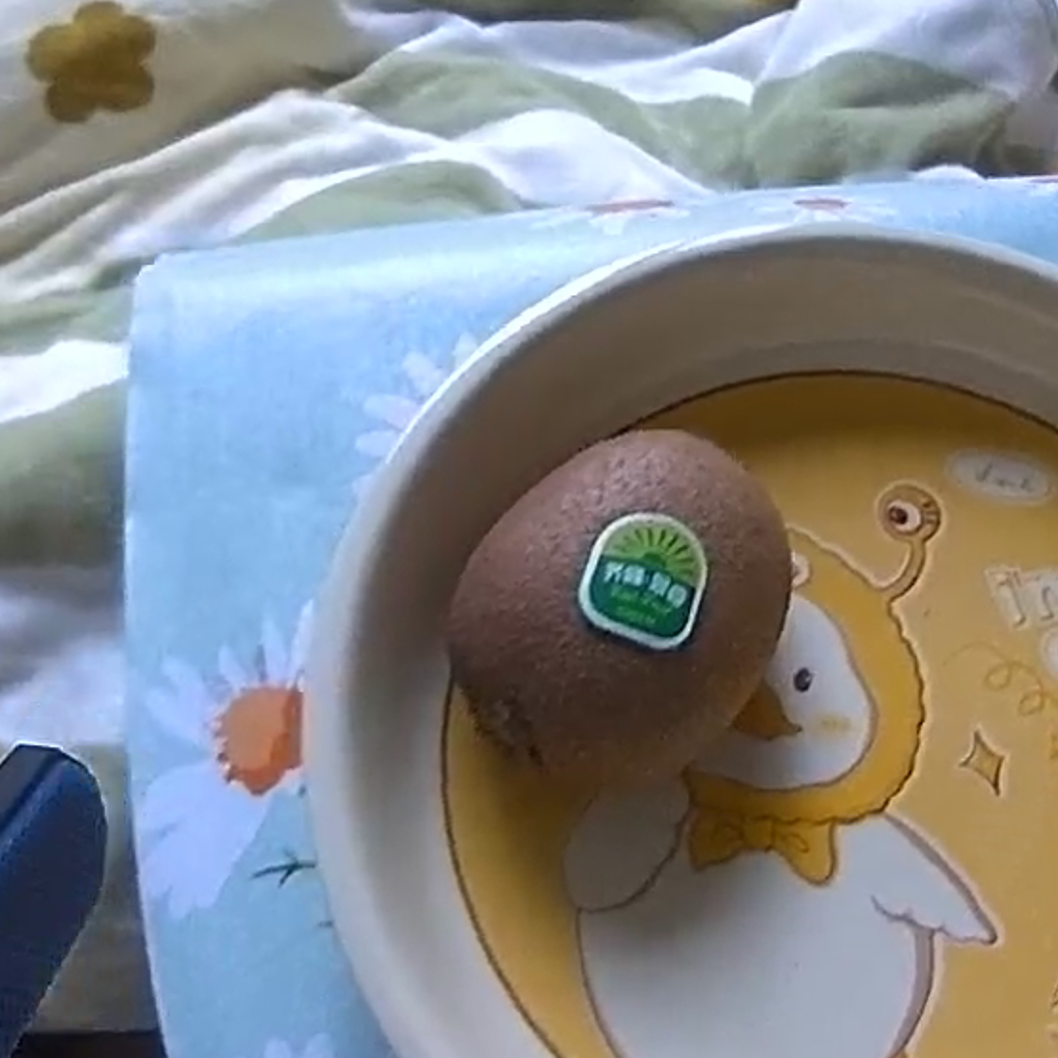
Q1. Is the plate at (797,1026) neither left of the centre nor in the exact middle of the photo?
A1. yes

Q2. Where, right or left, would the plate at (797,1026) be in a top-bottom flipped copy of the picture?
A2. right

